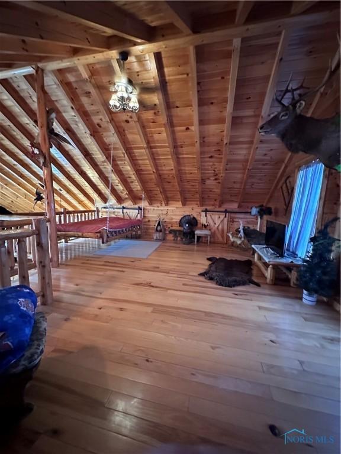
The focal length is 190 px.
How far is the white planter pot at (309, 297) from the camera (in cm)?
260.2
